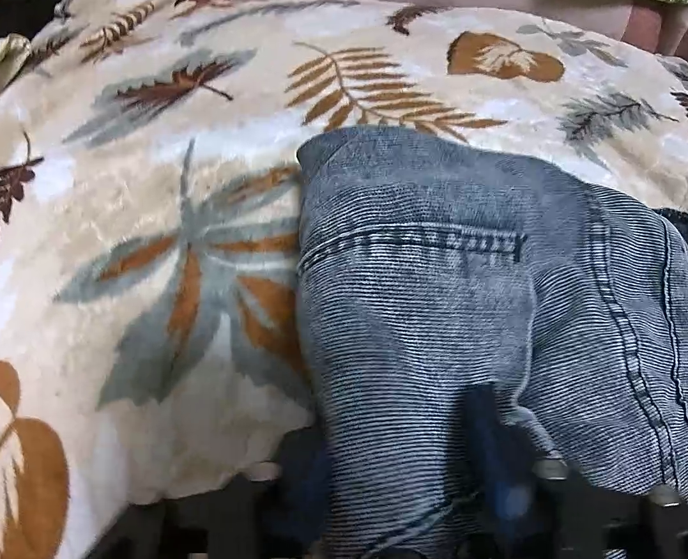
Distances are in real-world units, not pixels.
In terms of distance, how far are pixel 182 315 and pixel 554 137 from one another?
0.261m

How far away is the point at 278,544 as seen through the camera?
0.066 m

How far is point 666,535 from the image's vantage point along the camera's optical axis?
42 mm

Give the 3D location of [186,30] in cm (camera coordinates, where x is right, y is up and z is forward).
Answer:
(-18.5, 27.3, 34.8)

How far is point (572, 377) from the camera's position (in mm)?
107

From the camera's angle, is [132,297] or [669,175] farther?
[669,175]

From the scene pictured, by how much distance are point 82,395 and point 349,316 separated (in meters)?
0.124

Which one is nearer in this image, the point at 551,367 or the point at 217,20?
the point at 551,367

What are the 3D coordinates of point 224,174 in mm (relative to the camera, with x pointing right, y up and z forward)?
(-68, 58, 207)

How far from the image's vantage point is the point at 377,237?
12.6cm

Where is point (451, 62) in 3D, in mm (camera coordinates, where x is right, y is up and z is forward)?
(88, 194, 302)

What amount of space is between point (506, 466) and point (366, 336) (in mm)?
54

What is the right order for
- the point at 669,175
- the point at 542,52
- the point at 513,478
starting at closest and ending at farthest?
the point at 513,478 < the point at 669,175 < the point at 542,52

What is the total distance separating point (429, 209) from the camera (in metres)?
0.129

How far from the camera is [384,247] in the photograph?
0.124 m

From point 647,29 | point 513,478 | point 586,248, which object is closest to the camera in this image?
point 513,478

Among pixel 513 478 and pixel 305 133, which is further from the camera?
pixel 305 133

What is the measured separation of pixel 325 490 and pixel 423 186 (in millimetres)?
102

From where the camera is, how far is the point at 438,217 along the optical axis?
0.417 ft

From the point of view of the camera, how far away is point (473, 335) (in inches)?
4.36

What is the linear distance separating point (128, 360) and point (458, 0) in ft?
1.887

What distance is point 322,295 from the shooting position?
4.85 inches

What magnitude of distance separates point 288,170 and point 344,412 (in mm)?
149
